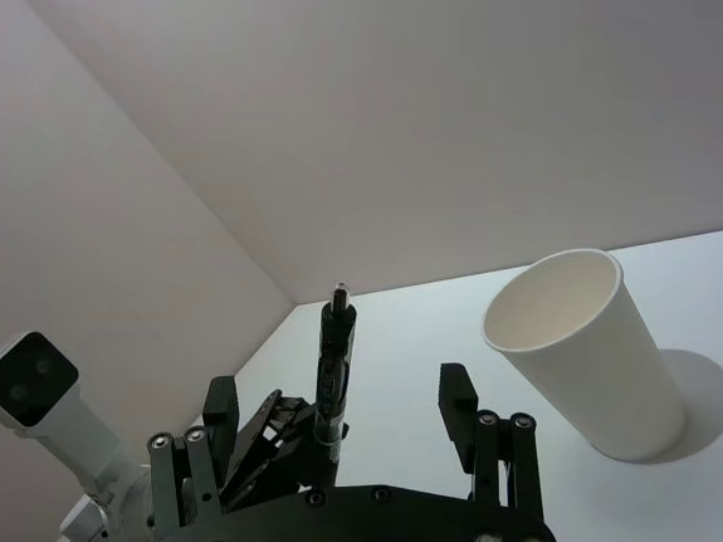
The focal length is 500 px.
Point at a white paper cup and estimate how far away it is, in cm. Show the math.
Position in the image: (589, 360)
Edges: (552, 402), (639, 315)
Apparent size = sqrt((639 - 552)^2 + (402 - 315)^2) = 123 px
Physical size ≈ 7.1 cm
Distance = focal length * physical size / apparent size = 500 * 7.1 / 123 = 28.9 cm
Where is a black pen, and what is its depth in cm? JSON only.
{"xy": [331, 352], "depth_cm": 16.6}
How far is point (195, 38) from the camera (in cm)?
62.6
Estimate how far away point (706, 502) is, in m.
0.270
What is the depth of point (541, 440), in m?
0.371
